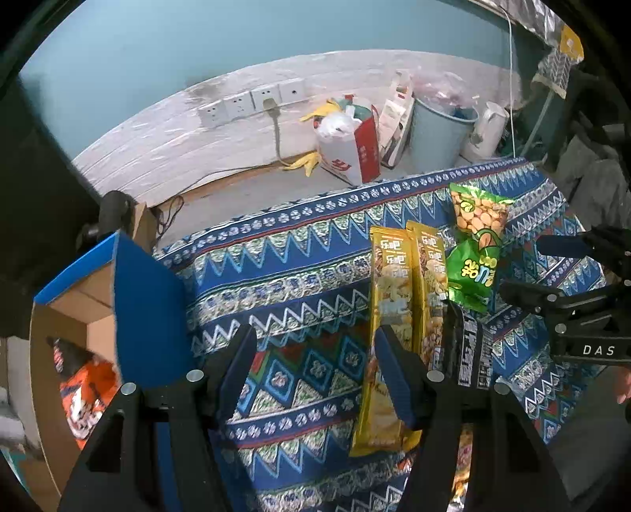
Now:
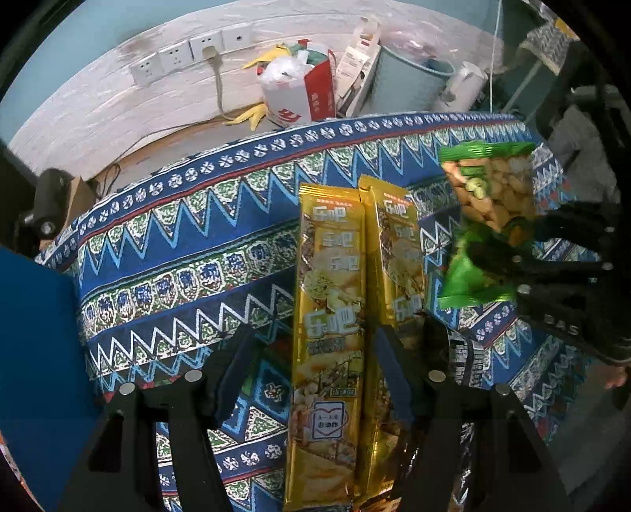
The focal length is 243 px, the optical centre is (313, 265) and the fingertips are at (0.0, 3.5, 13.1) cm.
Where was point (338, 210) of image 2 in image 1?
[395, 242]
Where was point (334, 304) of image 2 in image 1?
[394, 296]
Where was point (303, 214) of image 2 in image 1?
[374, 244]
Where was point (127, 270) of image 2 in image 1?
[247, 275]
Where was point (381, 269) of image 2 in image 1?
[420, 276]
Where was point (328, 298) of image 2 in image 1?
[391, 292]
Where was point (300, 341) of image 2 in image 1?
[376, 322]
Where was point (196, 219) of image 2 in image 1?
[300, 245]
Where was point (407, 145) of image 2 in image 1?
[437, 197]
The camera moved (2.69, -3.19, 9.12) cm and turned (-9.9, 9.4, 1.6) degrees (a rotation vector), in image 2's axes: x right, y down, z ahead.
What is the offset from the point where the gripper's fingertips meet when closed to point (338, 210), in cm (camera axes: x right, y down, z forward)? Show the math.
Same point in image 1: (395, 242)
Lens distortion: too large to triangulate
Depth ≈ 14.7 cm
Right of the camera = (x − centre x) × depth / focal length = (338 − 313) × 14.7 / 243 = 1.5 cm
Down from the camera = (y − centre y) × depth / focal length = (210 − 265) × 14.7 / 243 = -3.3 cm
Offset = (right, down, depth) − fingertips = (1.5, -3.3, 14.7) − (0.0, 3.5, 13.1) = (1.5, -6.8, 1.6) cm
Between the fingers? no
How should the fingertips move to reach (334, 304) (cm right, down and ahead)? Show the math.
Same point in image 1: (394, 296)
Lens distortion: small
Corrected for the turn = (394, 296) rotated by (9.9, -9.4, -1.6) degrees = (351, 252)
Disparity in y = 252 − 304 = -52 px
Pixels from centre = 252 − 265 = -13 px
Depth = (focal length × move down − pixels from centre × move ahead) / disparity = (243 × (-3.19) − (-13) × 9.12) / (-52) = (-775.17 − (-118.56)) / (-52) = -656.61 / (-52) = 12.6 cm
Right of the camera = (x − centre x) × depth / focal length = (334 − 313) × 12.6 / 243 = 1.1 cm
Down from the camera = (y − centre y) × depth / focal length = (304 − 265) × 12.6 / 243 = 2.0 cm
Offset = (right, down, depth) − fingertips = (1.1, 2.0, 12.6) − (0.0, 3.5, 13.1) = (1.1, -1.5, -0.5) cm
Between the fingers? maybe
